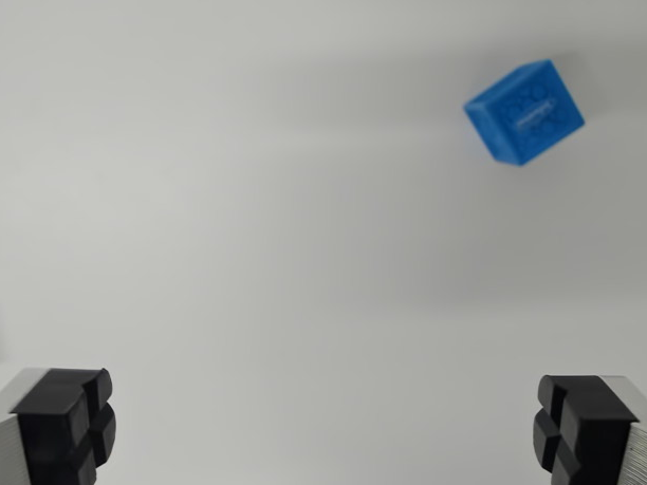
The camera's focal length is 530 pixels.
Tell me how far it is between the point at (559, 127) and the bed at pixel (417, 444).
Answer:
I can't see the bed here.
Tell me how far it is between the point at (537, 480) and the blue cube at pixel (525, 111).
Answer:
Straight-line distance, the point at (537, 480) to the blue cube at pixel (525, 111): 34.7 cm.
At what distance from the camera does the point at (509, 301) appear?
Answer:
The camera is separated from the point at (509, 301) by 46.4 cm.
